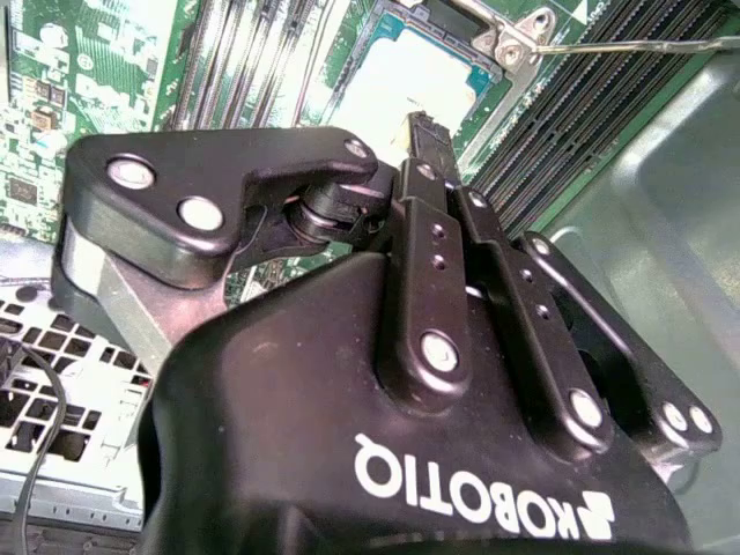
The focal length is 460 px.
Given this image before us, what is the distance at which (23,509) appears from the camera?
21.0cm

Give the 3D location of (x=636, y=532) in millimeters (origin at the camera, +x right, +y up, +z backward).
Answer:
(37, -36, -63)

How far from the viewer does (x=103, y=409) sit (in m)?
0.246

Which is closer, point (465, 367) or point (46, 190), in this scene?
point (465, 367)

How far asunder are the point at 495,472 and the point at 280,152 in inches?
2.68

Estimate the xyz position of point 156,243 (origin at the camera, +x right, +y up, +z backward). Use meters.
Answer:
(-0.030, 0.005, -0.064)

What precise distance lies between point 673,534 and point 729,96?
0.160 metres

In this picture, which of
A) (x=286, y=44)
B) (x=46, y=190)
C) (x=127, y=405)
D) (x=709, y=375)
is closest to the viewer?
(x=709, y=375)

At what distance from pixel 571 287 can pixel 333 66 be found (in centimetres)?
11.5

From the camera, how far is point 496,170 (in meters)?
0.194

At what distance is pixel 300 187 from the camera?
10.2 cm

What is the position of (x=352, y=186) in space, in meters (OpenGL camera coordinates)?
(-0.004, 0.020, -0.103)

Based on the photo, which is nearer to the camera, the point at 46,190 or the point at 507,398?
the point at 507,398

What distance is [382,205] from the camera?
10.9 centimetres

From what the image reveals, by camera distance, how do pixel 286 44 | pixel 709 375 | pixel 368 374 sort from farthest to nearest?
pixel 286 44 > pixel 709 375 > pixel 368 374

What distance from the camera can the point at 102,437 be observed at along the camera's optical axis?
0.237 meters

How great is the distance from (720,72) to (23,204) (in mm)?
292

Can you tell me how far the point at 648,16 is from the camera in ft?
0.500

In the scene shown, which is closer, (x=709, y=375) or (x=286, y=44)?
(x=709, y=375)

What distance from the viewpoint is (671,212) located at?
16.4cm

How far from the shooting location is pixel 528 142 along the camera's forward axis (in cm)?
18.5

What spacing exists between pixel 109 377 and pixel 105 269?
0.226 metres

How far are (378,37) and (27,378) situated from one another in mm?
241
